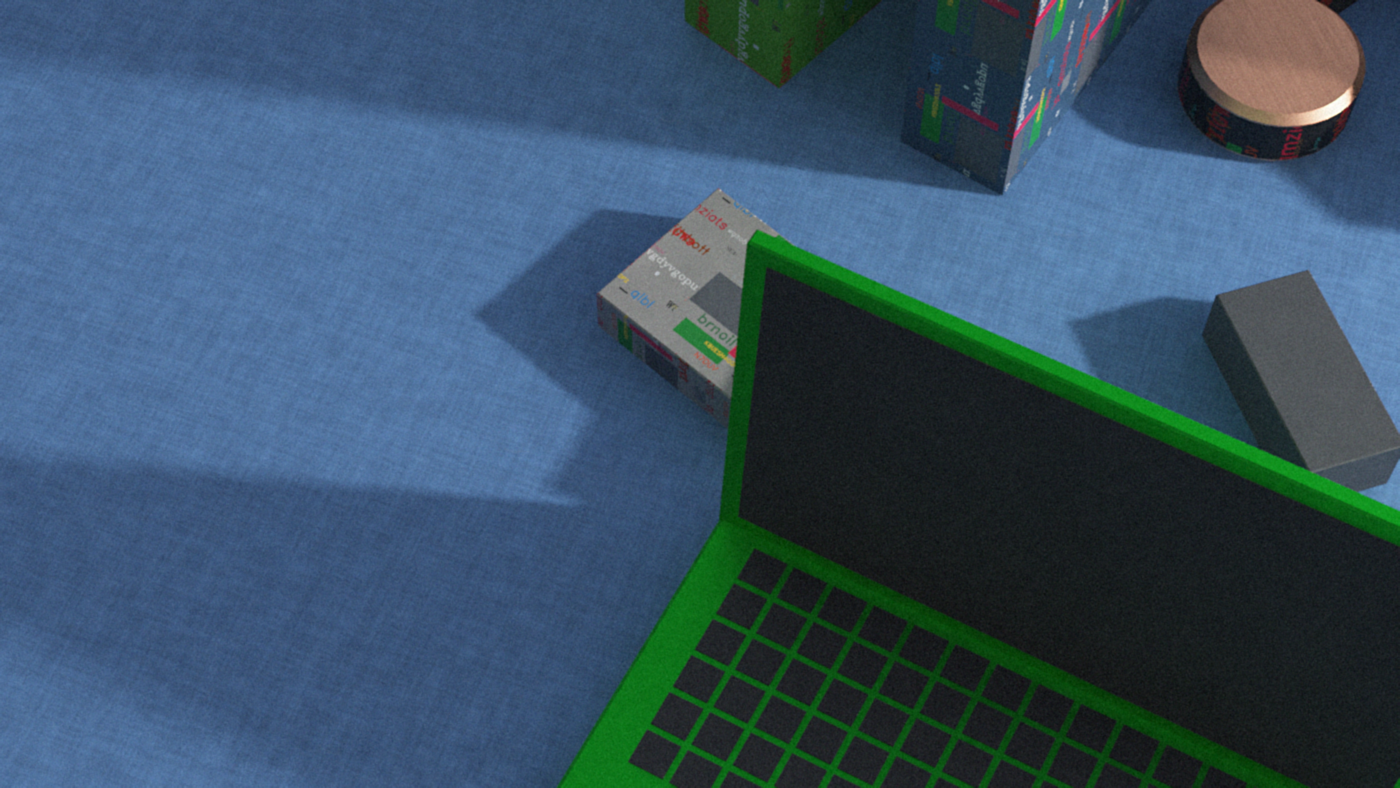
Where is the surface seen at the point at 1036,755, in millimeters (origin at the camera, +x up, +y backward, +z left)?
(-147, -944, -137)

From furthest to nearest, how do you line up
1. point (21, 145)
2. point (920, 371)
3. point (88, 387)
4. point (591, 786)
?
point (21, 145) → point (88, 387) → point (591, 786) → point (920, 371)

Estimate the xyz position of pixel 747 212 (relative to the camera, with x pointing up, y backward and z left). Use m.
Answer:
(0.084, -1.067, -0.022)

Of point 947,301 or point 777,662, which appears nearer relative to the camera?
point 777,662

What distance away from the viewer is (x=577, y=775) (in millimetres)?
939

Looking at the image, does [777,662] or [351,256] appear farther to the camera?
[351,256]

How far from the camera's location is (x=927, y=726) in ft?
3.12

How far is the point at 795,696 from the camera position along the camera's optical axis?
0.96 m

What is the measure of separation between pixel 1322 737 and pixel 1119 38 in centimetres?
40.0

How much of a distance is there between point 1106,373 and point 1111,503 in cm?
20.6

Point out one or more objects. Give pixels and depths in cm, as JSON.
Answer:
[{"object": "block", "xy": [1302, 381], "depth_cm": 101.3}]

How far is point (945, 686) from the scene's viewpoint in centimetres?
95.9

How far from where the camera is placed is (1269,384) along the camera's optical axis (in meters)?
1.01

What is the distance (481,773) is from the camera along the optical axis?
952 millimetres

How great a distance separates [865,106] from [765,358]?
10.79 inches

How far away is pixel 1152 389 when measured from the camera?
1051mm

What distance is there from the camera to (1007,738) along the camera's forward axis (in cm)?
94.8

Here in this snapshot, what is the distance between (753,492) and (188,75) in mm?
380
